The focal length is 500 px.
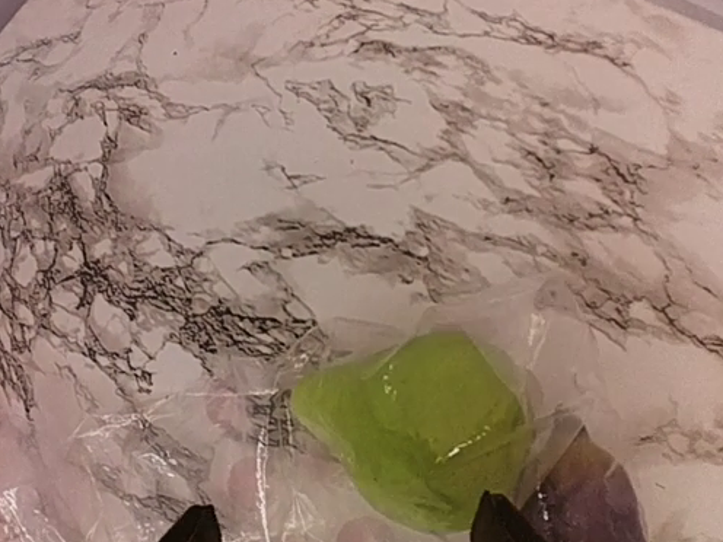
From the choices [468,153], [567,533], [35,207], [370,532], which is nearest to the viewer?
[567,533]

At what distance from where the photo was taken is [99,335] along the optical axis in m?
0.250

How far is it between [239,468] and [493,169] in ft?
0.611

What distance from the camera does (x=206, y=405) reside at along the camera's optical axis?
0.742 ft

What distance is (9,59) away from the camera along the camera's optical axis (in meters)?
0.378

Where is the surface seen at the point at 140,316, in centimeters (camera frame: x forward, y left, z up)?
(24.9, 11.7, -2.4)

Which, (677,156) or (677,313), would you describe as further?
(677,156)

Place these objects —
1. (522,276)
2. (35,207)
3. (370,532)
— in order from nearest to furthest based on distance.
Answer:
1. (370,532)
2. (522,276)
3. (35,207)

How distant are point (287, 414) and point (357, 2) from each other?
0.254 metres

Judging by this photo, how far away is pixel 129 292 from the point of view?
25.6 centimetres

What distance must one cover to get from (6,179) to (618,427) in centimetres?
42.4

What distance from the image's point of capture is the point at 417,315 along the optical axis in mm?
222

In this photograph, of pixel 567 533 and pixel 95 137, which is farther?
pixel 95 137

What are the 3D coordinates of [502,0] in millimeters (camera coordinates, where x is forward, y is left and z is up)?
(275, -89, 168)

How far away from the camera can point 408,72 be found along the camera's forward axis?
0.268 meters

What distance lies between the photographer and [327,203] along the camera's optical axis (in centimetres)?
25.0

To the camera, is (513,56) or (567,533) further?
(513,56)

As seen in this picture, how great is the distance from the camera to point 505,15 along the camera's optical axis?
271 millimetres

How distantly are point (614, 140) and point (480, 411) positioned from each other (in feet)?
0.552

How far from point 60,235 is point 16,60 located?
0.800 feet

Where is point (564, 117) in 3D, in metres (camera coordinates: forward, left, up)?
(0.240, -0.107, 0.080)

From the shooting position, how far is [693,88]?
0.232 meters

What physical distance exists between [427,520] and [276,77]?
0.825 feet
